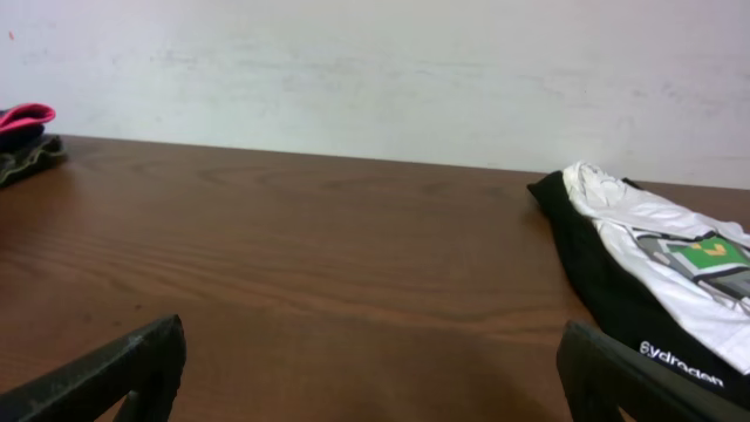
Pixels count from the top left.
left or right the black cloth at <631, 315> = right
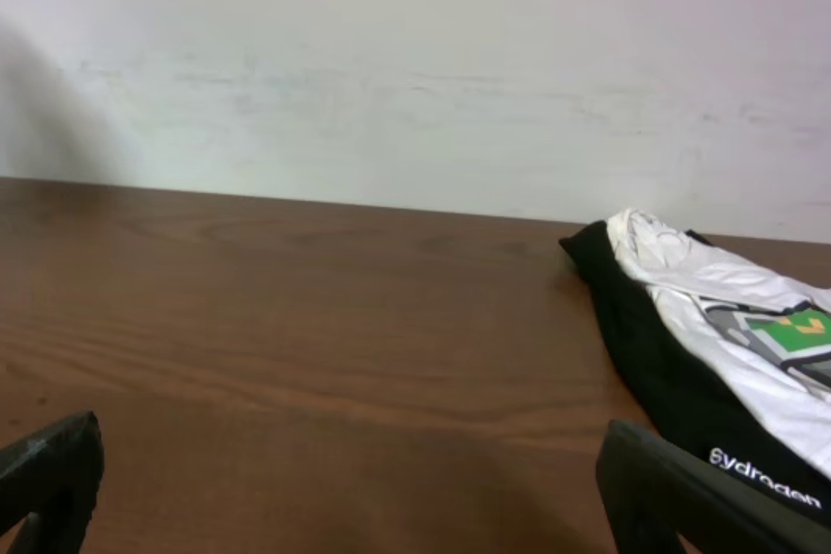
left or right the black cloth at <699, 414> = right
